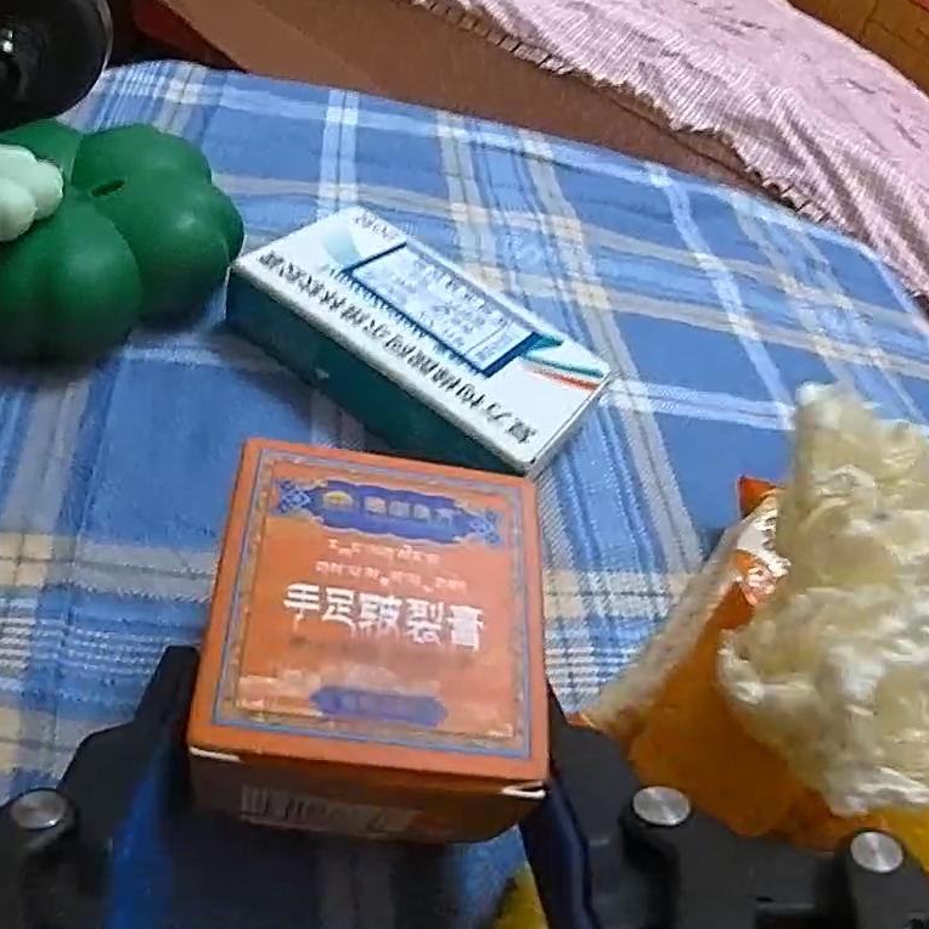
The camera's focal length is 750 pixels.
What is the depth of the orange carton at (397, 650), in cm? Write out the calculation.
Real size ≈ 4.2 cm
Edges: (210, 623), (541, 671)
Apparent size = sqrt((541 - 210)^2 + (671 - 623)^2) = 334 px
Distance from the camera = focal length * real size / apparent size = 750 * 4.2 / 334 = 9.4 cm
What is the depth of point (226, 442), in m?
0.168
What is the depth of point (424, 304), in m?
0.181
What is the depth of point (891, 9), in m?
1.874
